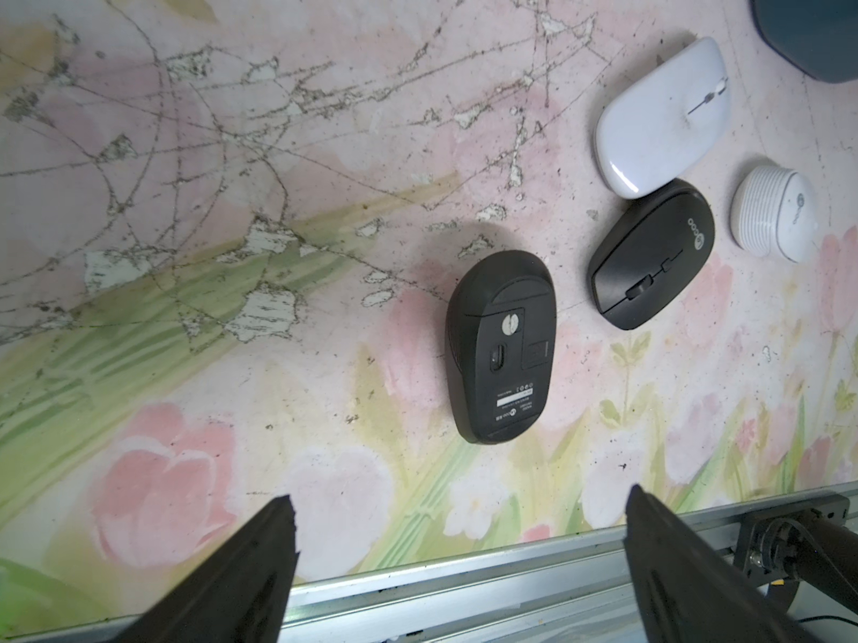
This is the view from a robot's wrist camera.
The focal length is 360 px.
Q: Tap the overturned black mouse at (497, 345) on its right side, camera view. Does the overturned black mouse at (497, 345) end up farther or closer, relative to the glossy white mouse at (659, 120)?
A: farther
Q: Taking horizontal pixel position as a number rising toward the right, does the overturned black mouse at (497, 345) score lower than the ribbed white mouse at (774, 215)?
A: yes
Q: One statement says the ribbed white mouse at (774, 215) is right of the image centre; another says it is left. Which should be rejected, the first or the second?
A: the second
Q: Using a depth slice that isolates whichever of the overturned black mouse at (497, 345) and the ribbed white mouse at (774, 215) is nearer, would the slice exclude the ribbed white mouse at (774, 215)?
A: yes
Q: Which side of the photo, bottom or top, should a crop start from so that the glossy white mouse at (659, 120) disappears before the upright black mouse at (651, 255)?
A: top
